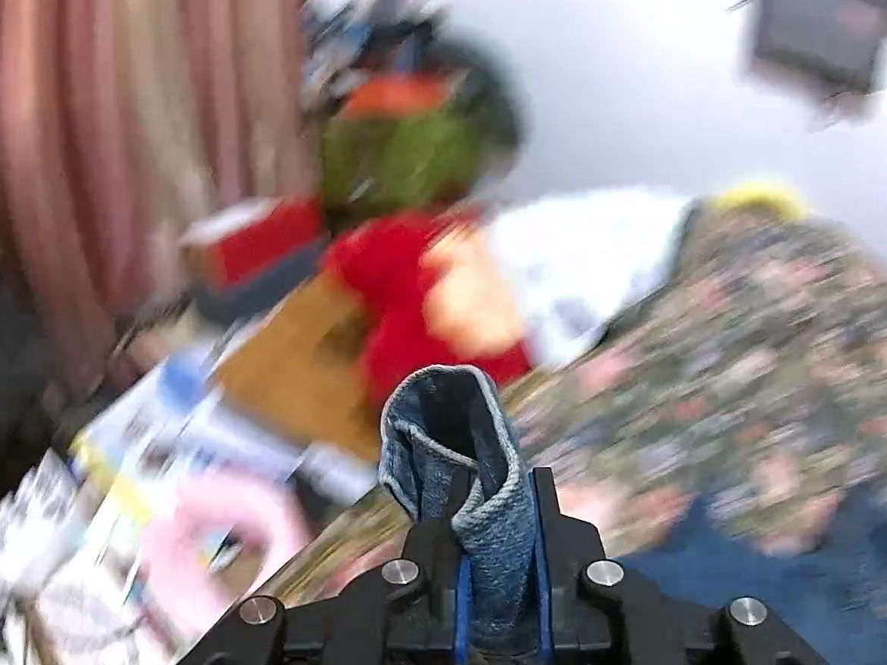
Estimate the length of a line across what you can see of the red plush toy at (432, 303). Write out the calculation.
Physical span ≈ 14.2 cm
Edges: (374, 326), (502, 278)
Span in the image = sqrt((502 - 374)^2 + (326 - 278)^2) = 137 px
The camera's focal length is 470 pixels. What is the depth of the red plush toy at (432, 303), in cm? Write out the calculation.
Depth = focal length * physical span / span in the image = 470 * 14.2 / 137 = 48.7 cm
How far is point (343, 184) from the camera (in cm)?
139.0
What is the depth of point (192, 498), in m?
0.40
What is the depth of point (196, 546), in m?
0.38
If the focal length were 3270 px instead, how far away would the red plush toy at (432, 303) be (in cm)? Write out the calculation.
Depth = focal length * physical span / span in the image = 3270 * 14.2 / 137 = 338.9 cm
